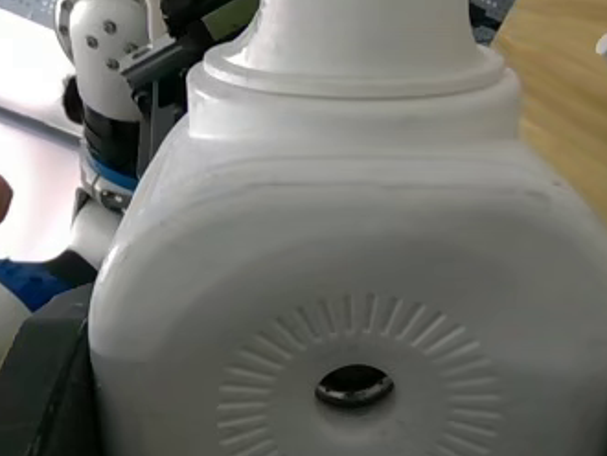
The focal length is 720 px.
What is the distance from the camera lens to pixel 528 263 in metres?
0.068

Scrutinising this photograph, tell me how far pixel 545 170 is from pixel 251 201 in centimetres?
2.9

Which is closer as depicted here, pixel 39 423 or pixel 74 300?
pixel 39 423

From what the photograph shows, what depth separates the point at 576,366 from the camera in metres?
0.072

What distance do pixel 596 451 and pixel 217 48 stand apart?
62 millimetres

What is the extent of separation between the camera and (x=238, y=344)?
71 millimetres

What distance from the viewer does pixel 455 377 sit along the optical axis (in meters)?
0.074

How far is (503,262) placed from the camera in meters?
0.068

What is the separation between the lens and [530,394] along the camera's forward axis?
74mm

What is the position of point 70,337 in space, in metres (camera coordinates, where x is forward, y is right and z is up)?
(0.078, -0.026, -0.012)

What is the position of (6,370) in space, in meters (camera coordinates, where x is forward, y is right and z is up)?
(0.073, -0.031, -0.015)

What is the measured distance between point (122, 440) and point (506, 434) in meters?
0.041

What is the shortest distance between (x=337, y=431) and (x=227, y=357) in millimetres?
16

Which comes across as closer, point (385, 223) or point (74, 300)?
point (385, 223)

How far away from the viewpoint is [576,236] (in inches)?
2.68

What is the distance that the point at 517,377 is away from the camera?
0.241ft

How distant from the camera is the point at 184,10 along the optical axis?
0.176 m

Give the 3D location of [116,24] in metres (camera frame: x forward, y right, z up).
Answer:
(0.278, -0.074, 0.080)

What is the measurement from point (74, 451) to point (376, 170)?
0.040m
